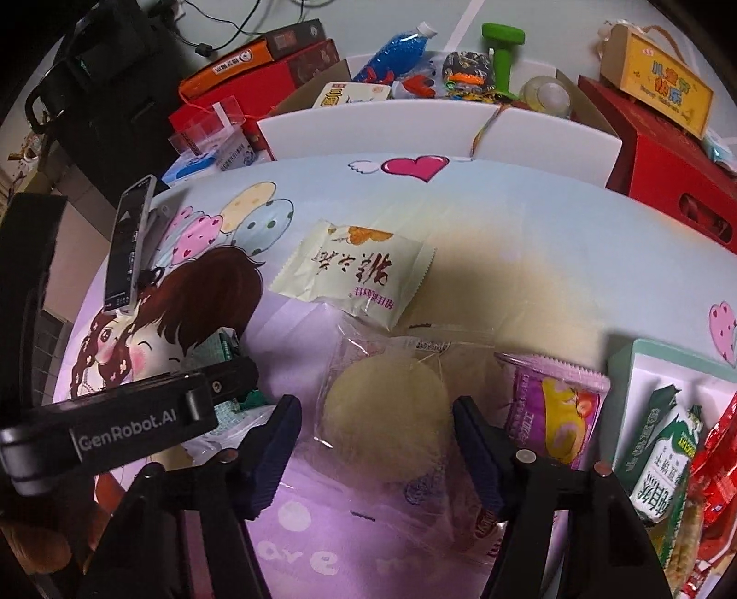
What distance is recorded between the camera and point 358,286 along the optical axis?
0.494 ft

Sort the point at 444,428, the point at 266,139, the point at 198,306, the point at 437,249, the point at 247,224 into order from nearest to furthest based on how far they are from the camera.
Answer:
the point at 444,428 → the point at 437,249 → the point at 198,306 → the point at 247,224 → the point at 266,139

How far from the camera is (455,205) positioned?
186 mm

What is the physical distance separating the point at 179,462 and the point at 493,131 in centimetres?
37.6

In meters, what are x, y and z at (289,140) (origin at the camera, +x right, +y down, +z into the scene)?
(-0.102, -0.224, 0.279)

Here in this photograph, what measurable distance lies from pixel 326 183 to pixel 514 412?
0.223 m

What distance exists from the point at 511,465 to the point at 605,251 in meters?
0.179

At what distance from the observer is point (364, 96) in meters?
0.302

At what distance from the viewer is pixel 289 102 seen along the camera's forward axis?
0.299m

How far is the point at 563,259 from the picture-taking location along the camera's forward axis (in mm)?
154

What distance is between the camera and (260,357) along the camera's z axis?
0.541 ft

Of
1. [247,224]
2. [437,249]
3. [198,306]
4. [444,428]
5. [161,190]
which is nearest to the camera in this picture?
[444,428]

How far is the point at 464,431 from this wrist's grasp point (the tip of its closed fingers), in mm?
46

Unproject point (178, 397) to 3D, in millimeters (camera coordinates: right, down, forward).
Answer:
(-65, 24, 76)

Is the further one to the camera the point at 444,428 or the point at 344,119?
the point at 344,119

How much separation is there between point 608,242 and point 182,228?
16.08 inches

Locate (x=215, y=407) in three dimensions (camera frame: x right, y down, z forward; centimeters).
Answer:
(-8.4, 4.4, 13.1)

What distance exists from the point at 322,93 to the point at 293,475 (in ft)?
1.495

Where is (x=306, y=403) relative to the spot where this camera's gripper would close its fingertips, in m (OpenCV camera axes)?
(-0.038, 0.006, 0.019)

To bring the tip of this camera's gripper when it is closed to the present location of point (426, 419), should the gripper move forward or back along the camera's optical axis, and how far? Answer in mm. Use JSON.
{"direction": "back", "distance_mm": 22}

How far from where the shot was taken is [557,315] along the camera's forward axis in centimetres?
14.1

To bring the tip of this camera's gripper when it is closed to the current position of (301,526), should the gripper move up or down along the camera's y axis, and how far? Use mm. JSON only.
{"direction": "down", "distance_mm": 70}

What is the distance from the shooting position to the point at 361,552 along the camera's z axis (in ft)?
0.358

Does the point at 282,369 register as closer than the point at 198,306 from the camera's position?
Yes

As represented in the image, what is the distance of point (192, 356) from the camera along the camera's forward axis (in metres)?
0.152

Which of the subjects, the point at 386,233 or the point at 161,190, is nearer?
the point at 386,233

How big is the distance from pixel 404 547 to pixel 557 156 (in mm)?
335
